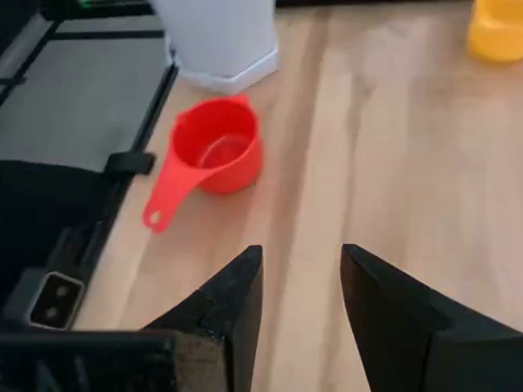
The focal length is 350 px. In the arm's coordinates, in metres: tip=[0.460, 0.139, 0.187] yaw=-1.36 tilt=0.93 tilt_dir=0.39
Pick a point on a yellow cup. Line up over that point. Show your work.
Yellow cup: at (510, 27)
Where the gripper would land: (337, 349)
Error right in the picture ≈ 0.188 m
Error up in the picture ≈ 0.266 m
Picture right, in the arm's axes = (cos(yaw), sin(yaw)) = (cos(-1.36), sin(-1.36)) = (0.209, -0.978)
Picture up, in the arm's axes = (-sin(yaw), cos(yaw)) = (0.978, 0.209)
Move = error right * picture right + error up * picture up = 0.188 * (0.209, -0.978) + 0.266 * (0.978, 0.209) = (0.299, -0.128) m
New position = tip + move = (0.460, 0.139) + (0.299, -0.128) = (0.759, 0.011) m
Distance to move = sqrt(0.299^2 + (-0.128)^2) = 0.325 m
Lined up before the move (within 0.02 m)? 0.325 >= 0.02, so no
